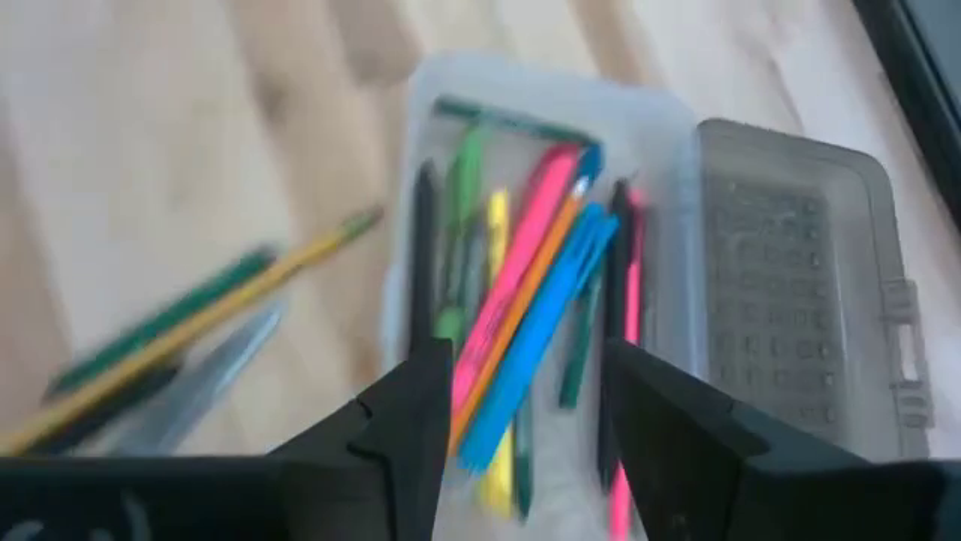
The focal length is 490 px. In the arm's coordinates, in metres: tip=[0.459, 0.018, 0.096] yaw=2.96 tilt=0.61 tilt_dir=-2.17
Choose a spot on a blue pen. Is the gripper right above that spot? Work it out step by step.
Blue pen: pixel (595, 226)
Where the gripper would land: (439, 362)
Offset right in the picture ≈ 0.069 m
Offset up in the picture ≈ 0.061 m
Picture right, in the arm's axes = (cos(yaw), sin(yaw)) = (cos(2.96), sin(2.96)) = (-0.984, 0.181)
Picture up, in the arm's axes = (-sin(yaw), cos(yaw)) = (-0.181, -0.984)
Move = offset right × picture right + offset up × picture up = 0.069 × (-0.984, 0.181) + 0.061 × (-0.181, -0.984) = (-0.079, -0.048) m
Goal = tip + move = (0.459, 0.018) + (-0.079, -0.048) = (0.380, -0.030) m
Distance to move = √((-0.079)² + (-0.048)²) = 0.092 m
Lined up (within 0.02 m)? 0.092 ≥ 0.02, so no
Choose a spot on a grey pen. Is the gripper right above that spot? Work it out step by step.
Grey pen: pixel (168, 418)
Where the gripper would land: (439, 362)
Offset right in the picture ≈ -0.101 m
Offset up in the picture ≈ -0.022 m
Picture right, in the arm's axes = (cos(yaw), sin(yaw)) = (cos(2.96), sin(2.96)) = (-0.984, 0.181)
Picture up, in the arm's axes = (-sin(yaw), cos(yaw)) = (-0.181, -0.984)
Move = offset right × picture right + offset up × picture up = -0.101 × (-0.984, 0.181) + (-0.022) × (-0.181, -0.984) = (0.103, 0.003) m
Goal = tip + move = (0.459, 0.018) + (0.103, 0.003) = (0.562, 0.021) m
Distance to move = √(0.103² + 0.003²) = 0.103 m
Lined up (within 0.02 m)? 0.103 ≥ 0.02, so no
